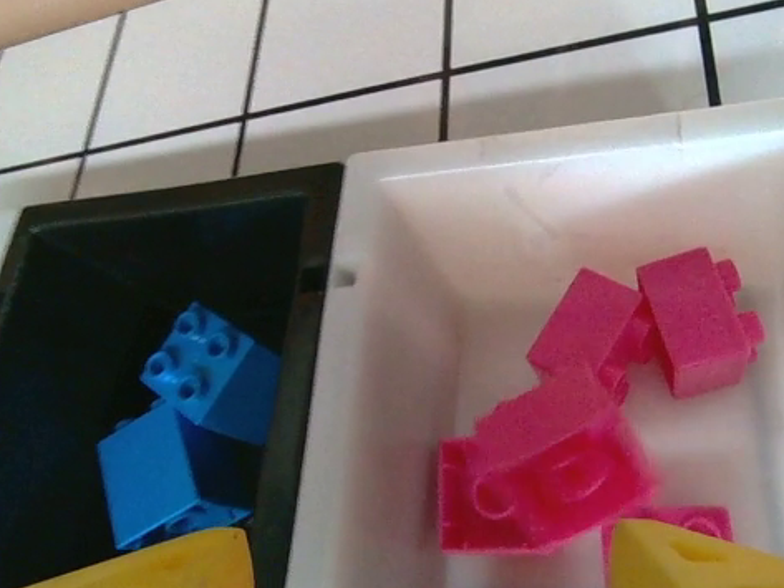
I need to center on the black bin at <133, 209>. Shift left or right? left
From what the wrist cam shows, up or down to be dead-on the black bin at <133, 209>? up
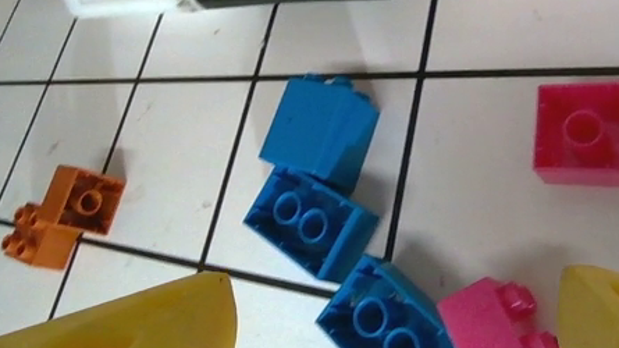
I need to center on the pink lego at <500, 338>. Shift left or right? right
From what the wrist cam shows, up or down to be dead-on the blue lego at <388, 333>? down
